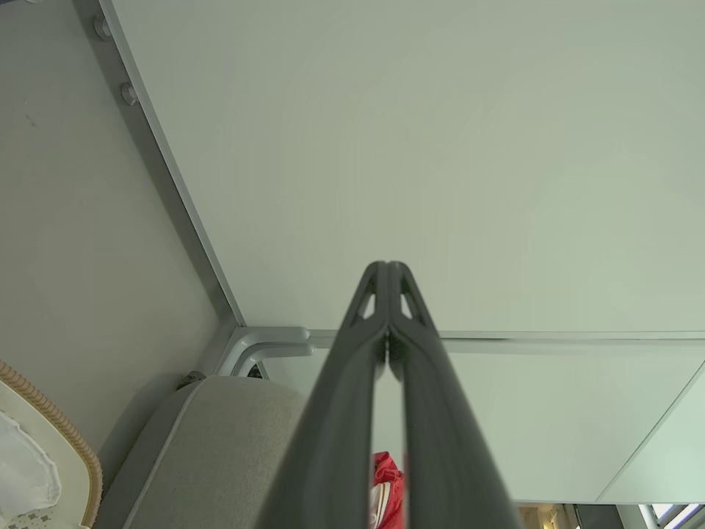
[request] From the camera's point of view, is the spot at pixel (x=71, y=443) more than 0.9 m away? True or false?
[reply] false
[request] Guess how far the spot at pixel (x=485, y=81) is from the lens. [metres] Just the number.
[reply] 0.518
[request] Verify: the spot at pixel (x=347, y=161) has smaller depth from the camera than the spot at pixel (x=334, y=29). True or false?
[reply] false
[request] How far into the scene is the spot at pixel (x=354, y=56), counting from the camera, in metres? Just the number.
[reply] 0.543
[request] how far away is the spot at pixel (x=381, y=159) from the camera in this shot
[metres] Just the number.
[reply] 0.624
